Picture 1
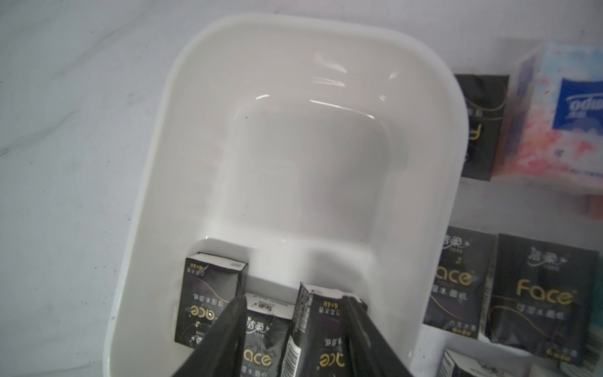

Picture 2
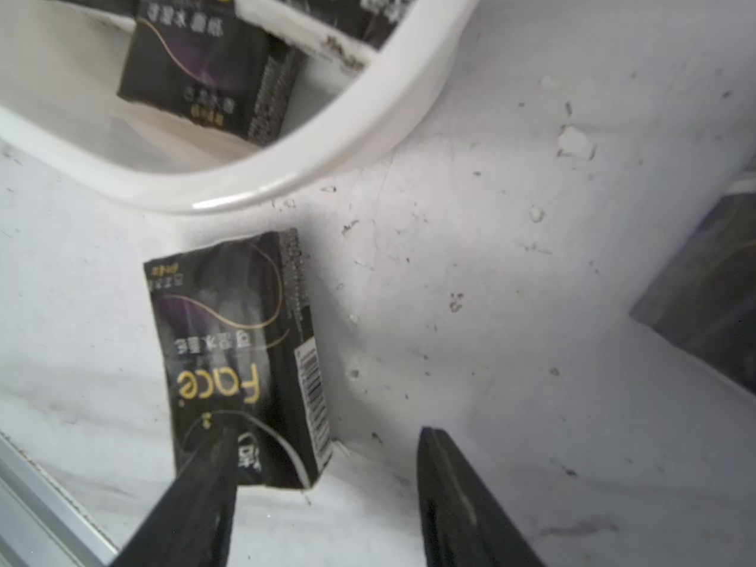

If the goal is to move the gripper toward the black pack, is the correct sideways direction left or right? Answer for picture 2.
left

